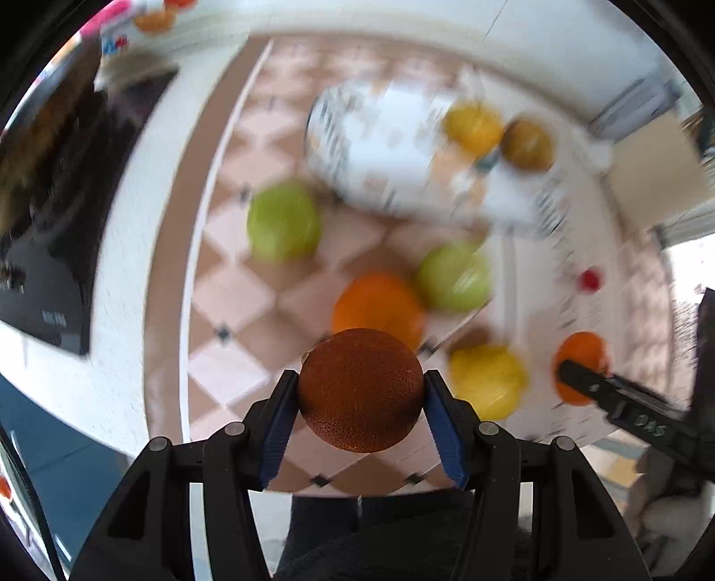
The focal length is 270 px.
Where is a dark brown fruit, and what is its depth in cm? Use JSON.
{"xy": [361, 388], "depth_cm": 10.0}
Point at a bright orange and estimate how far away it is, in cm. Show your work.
Location: (378, 301)
Opposite edges: (339, 298), (424, 317)
Apparent size = sqrt((424 - 339)**2 + (317 - 298)**2) = 87 px
True size ~ 5.9 cm
Distance from the camera = focal length * true size / apparent size = 270 * 5.9 / 87 = 18.3 cm
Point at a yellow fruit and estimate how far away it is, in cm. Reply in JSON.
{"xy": [473, 124], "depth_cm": 18.9}
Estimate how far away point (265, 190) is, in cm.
17.9
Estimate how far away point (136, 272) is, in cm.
19.8
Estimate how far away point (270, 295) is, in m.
0.211
